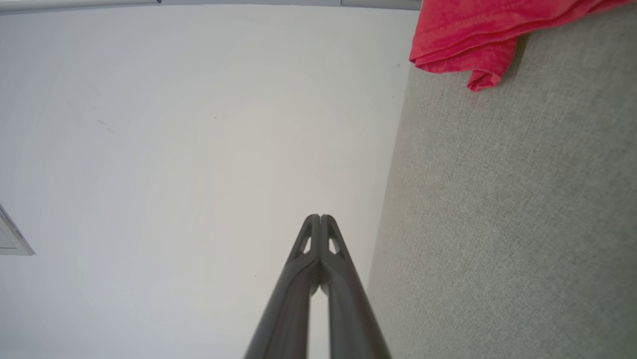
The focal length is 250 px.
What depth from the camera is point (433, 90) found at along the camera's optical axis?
0.25 m

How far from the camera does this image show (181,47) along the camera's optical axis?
0.52 metres

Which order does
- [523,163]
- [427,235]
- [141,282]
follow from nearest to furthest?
[523,163], [427,235], [141,282]

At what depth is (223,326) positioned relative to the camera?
796mm

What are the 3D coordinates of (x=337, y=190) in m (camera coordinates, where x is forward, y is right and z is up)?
(0.655, 0.048, 0.019)

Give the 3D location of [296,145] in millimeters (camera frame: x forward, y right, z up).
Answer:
(605, -55, 129)

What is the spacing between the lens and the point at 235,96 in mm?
560

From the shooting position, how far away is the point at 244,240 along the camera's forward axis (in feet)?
2.26

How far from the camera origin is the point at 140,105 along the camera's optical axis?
54.3 cm

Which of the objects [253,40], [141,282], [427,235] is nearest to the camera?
[427,235]

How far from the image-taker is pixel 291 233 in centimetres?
68.1

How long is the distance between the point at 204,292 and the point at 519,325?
79.5 cm

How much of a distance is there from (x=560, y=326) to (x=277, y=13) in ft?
2.04

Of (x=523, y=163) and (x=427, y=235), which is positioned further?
(x=427, y=235)

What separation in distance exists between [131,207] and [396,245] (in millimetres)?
674

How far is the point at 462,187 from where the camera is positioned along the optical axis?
196 mm

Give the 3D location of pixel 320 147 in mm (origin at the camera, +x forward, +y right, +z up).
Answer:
(610, 4, 124)

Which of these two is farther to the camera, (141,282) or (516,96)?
(141,282)

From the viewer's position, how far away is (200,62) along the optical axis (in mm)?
531

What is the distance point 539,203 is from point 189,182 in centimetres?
67.5

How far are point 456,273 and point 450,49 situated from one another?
17.2 centimetres

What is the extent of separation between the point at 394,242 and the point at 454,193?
0.17 m

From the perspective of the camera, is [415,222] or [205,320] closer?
[415,222]
